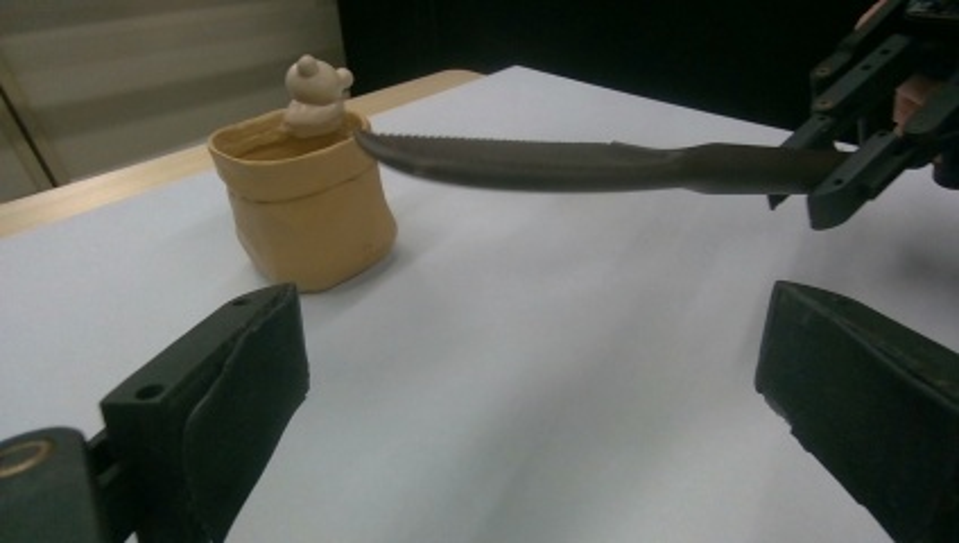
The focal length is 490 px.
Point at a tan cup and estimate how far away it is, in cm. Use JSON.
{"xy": [315, 220], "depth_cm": 23.6}
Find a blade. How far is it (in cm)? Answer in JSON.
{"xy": [718, 168], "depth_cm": 17.3}
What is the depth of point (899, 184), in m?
0.389
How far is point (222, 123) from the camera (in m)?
1.471
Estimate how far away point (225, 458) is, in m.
0.068
